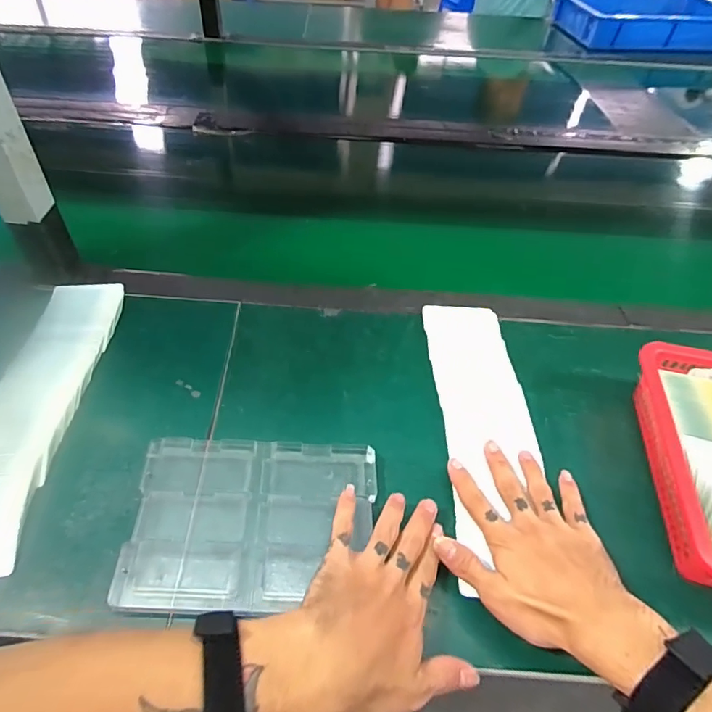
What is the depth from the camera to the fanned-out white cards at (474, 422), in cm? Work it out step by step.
Edge pixels: (450, 307), (491, 567)
True size across the view ≈ 25.9 cm
Size in the image = √((491 − 450)² + (567 − 307)²) = 263 px
Focal length ≈ 470 px
Depth = focal length × true size ÷ size in the image = 470 × 25.9 ÷ 263 = 46.3 cm
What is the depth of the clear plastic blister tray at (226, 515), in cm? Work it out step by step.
Edge pixels: (133, 525), (370, 535)
True size across the view ≈ 19.7 cm
Size in the image = √((370 − 133)² + (535 − 525)²) = 237 px
Depth = focal length × true size ÷ size in the image = 470 × 19.7 ÷ 237 = 39.1 cm
